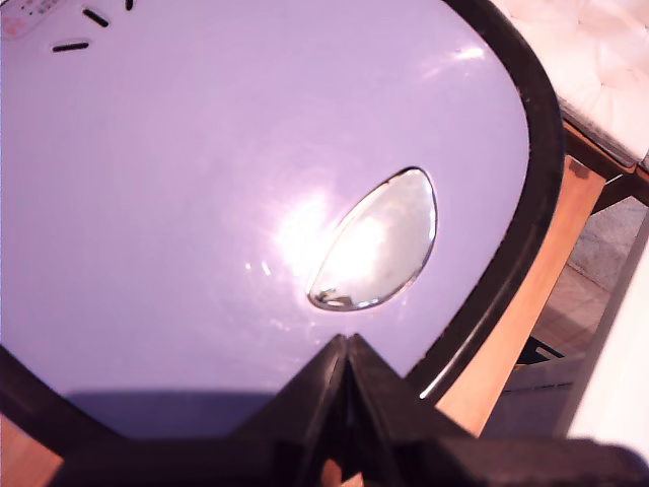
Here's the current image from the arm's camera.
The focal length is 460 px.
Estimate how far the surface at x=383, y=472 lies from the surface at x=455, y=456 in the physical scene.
3.4 centimeters
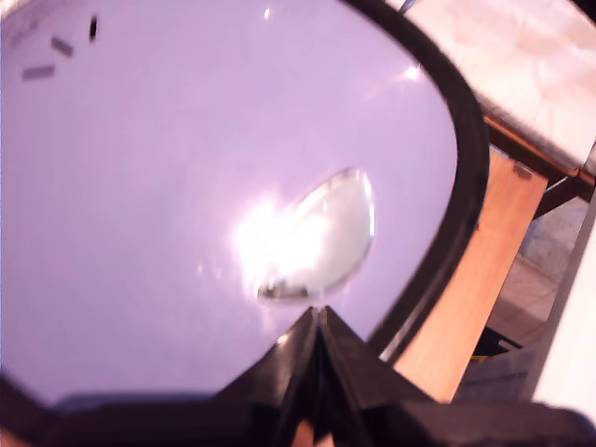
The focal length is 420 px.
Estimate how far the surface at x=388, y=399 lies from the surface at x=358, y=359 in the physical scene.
1.7 centimeters
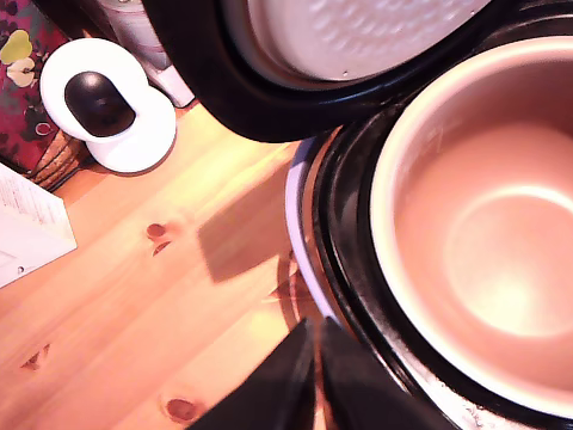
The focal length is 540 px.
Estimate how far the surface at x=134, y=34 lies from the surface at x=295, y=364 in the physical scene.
39.6 centimeters
